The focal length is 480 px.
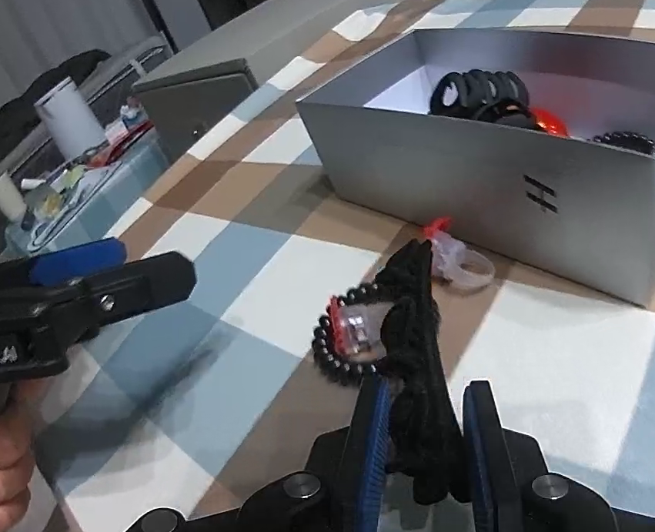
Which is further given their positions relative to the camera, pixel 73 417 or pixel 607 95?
pixel 73 417

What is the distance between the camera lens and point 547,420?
5.17 inches

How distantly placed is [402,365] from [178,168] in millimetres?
354

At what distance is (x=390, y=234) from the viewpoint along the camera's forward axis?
0.758ft

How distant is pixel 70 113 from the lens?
110.3 centimetres

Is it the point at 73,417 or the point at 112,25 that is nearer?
the point at 73,417

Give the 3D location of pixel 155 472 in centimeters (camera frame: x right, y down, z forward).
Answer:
(-7.9, 8.7, 18.4)

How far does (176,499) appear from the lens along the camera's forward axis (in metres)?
0.170

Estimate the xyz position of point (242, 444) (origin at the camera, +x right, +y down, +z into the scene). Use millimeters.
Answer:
(-36, 69, 177)

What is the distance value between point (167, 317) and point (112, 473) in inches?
3.78

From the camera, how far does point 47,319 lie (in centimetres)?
12.5

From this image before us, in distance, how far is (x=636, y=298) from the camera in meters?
0.141

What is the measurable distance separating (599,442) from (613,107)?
0.534 ft

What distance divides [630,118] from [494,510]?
203 millimetres

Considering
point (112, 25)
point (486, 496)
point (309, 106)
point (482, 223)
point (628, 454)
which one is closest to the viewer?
point (486, 496)

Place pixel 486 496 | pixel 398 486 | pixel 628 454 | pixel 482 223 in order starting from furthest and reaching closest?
pixel 482 223 → pixel 398 486 → pixel 628 454 → pixel 486 496

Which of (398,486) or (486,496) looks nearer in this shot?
(486,496)

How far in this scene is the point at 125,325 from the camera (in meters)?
0.277

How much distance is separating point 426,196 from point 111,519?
0.203 m

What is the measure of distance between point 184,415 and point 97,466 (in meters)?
0.060

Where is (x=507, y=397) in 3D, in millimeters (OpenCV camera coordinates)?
(58, 44, 144)

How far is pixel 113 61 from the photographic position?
67.47 inches

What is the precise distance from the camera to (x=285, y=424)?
175 mm
